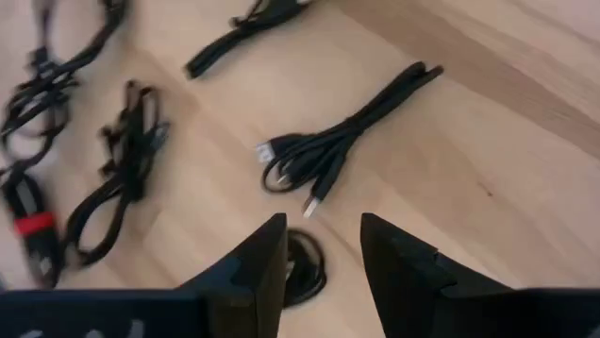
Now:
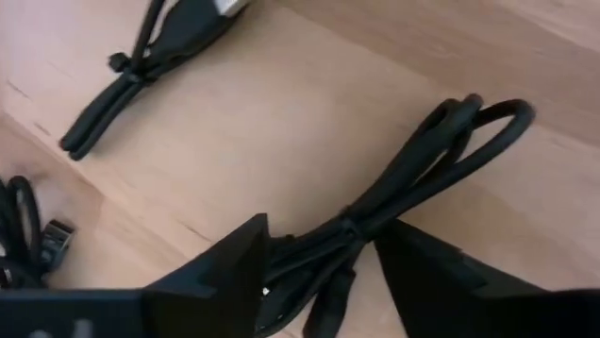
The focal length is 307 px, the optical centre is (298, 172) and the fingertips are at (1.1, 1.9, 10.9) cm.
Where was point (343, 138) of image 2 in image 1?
[352, 82]
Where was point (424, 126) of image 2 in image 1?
[397, 76]
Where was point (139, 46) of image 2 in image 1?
[249, 14]
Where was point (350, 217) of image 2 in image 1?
[349, 121]
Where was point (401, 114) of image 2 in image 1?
[385, 71]
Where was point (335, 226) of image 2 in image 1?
[340, 126]
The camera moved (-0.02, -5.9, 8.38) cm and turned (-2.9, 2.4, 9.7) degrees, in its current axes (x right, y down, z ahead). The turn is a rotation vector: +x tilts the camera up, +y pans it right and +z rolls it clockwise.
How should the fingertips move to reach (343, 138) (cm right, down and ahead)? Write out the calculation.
Same point in image 1: (352, 82)
Lens distortion: small
Without the rotation = (352, 82) rotated by (2.9, -2.4, -9.7) degrees = (322, 59)
Shift in y = 59 - 138 = -79 px
Pixels from centre = 59 - 172 = -113 px
Depth = (focal length * move down - pixels from centre * move ahead) / shift = (307 * (-5.9) - (-113) * 8.38) / (-79) = (-1811.3 - (-946.94)) / (-79) = -864.36 / (-79) = 10.9 cm
Right of the camera = (x - centre x) * depth / focal length = (343 - 298) * 10.9 / 307 = 1.6 cm
Down from the camera = (y - centre y) * depth / focal length = (138 - 172) * 10.9 / 307 = -1.2 cm
Offset = (right, down, depth) - fingertips = (1.6, -1.2, 10.9) - (1.1, 1.9, 10.9) = (0.5, -3.1, 0.0) cm
Between the fingers? no
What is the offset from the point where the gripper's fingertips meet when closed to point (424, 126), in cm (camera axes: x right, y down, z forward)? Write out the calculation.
Same point in image 1: (397, 76)
Lens distortion: small
Without the rotation = (397, 76) rotated by (2.9, -2.4, -9.7) degrees = (366, 45)
Shift in y = 45 - 126 = -81 px
Pixels from centre = 45 - 172 = -127 px
Depth = (focal length * move down - pixels from centre * move ahead) / shift = (307 * (-5.9) - (-127) * 8.38) / (-81) = (-1811.3 - (-1064.26)) / (-81) = -747.04 / (-81) = 9.2 cm
Right of the camera = (x - centre x) * depth / focal length = (424 - 298) * 9.2 / 307 = 3.8 cm
Down from the camera = (y - centre y) * depth / focal length = (126 - 172) * 9.2 / 307 = -1.4 cm
Offset = (right, down, depth) - fingertips = (3.8, -1.4, 9.2) - (1.1, 1.9, 10.9) = (2.7, -3.3, -1.7) cm
Between the fingers? no
